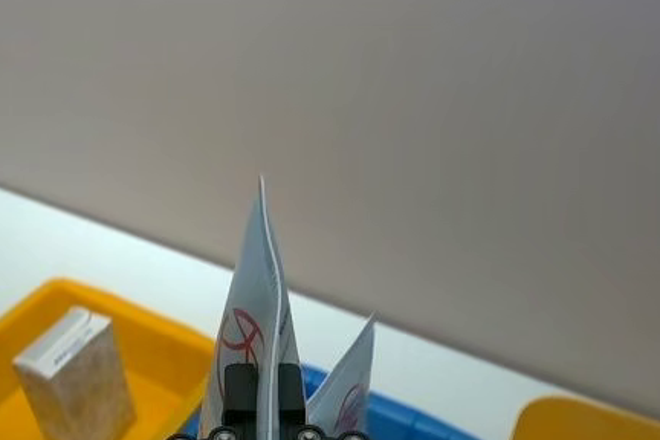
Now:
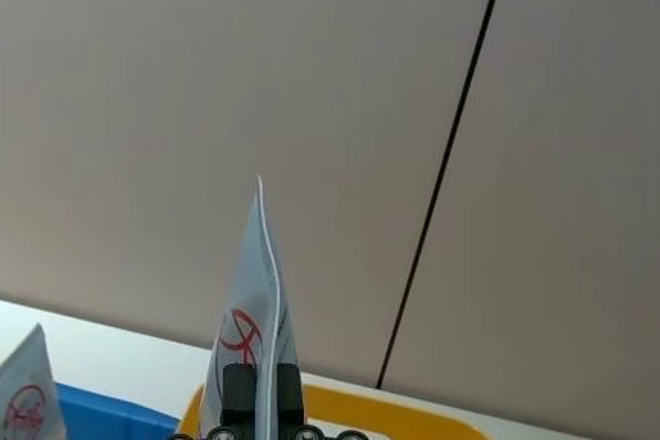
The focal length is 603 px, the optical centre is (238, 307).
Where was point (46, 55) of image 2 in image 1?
[365, 9]
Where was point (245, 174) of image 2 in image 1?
[584, 157]
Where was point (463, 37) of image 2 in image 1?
out of view
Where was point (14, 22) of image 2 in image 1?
out of view
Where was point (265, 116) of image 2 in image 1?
[636, 86]
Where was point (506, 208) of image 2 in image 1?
out of view
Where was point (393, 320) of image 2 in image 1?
out of view
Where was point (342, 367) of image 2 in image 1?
[645, 396]
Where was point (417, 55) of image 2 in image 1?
out of view
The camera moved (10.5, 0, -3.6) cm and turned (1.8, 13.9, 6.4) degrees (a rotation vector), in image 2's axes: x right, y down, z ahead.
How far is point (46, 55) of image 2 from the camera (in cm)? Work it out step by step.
Match in image 1: (365, 9)
Lens distortion: small
Corrected for the turn = (365, 9) rotated by (-1.8, -13.9, -6.4) degrees = (185, 32)
Parallax in x = 185 - 46 = 139 px
Pixels from centre = 185 - 238 = -53 px
Depth = (focal length * move right - pixels from centre * move ahead) / parallax = (603 * 10.5 - (-53) * (-3.6)) / 139 = (6331.5 - 190.8) / 139 = 6140.7 / 139 = 44.2 cm
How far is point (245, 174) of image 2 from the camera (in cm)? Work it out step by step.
Match in image 1: (584, 157)
Lens distortion: small
Corrected for the turn = (584, 157) rotated by (-1.8, -13.9, -6.4) degrees = (394, 164)
Parallax in x = 394 - 245 = 149 px
Pixels from centre = 394 - 238 = 156 px
Depth = (focal length * move right - pixels from centre * move ahead) / parallax = (603 * 10.5 - 156 * (-3.6)) / 149 = (6331.5 - (-561.6)) / 149 = 6893.1 / 149 = 46.3 cm
